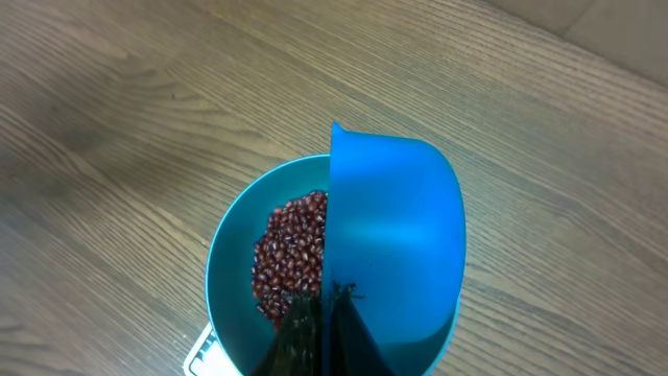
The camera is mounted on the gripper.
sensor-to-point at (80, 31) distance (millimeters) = 386
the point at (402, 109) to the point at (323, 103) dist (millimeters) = 82
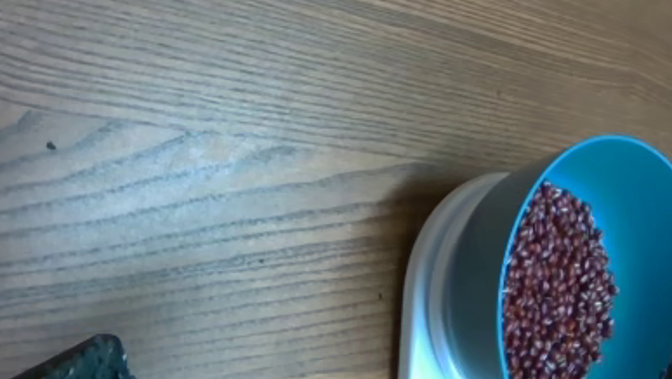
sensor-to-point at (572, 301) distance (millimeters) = 317
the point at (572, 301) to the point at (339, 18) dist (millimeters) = 212
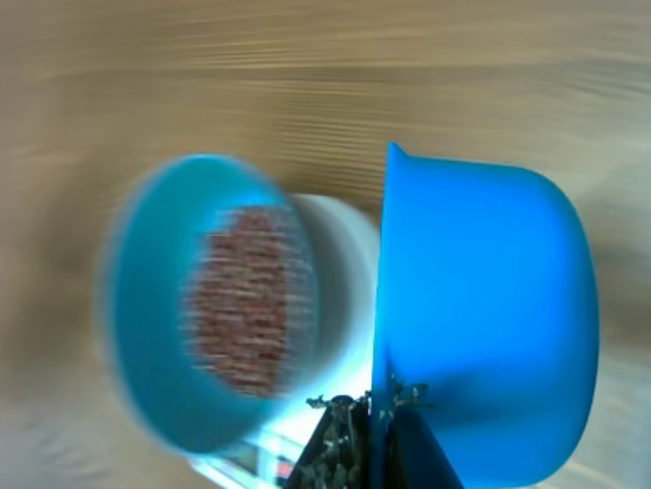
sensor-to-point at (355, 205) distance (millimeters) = 375
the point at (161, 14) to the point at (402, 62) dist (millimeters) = 280
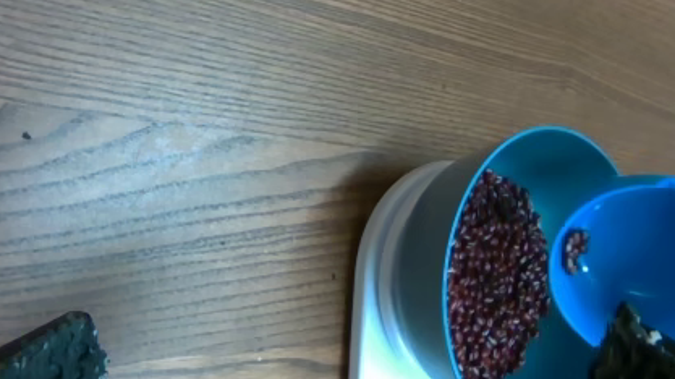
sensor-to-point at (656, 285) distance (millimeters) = 251
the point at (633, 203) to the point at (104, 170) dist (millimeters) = 255
